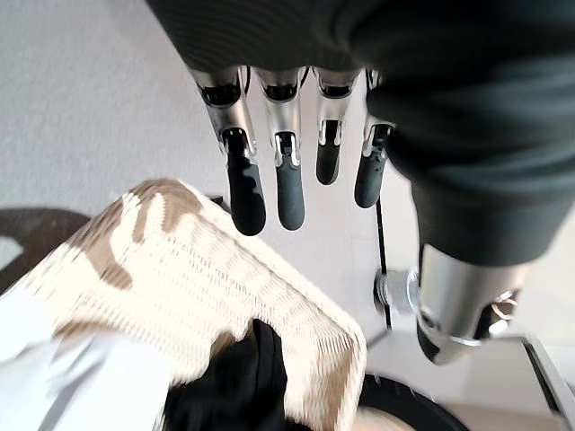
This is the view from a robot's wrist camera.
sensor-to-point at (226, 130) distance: 11.9 cm.
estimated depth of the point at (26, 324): 19.7 cm.
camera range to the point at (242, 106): 11.6 cm.
